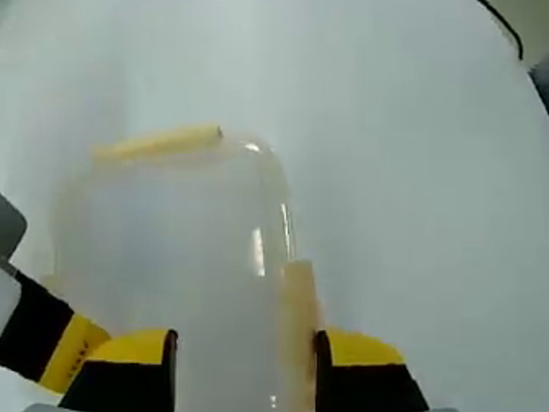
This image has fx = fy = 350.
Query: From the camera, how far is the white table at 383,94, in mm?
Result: About 227 millimeters.
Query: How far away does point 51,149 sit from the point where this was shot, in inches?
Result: It's 8.9 inches away.
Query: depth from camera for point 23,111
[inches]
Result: Point 23,111 sits about 9.4 inches away.
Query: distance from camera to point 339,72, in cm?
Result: Point 339,72 sits about 23.2 centimeters away.
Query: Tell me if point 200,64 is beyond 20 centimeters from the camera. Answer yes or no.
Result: yes
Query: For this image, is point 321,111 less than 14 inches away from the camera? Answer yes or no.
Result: yes
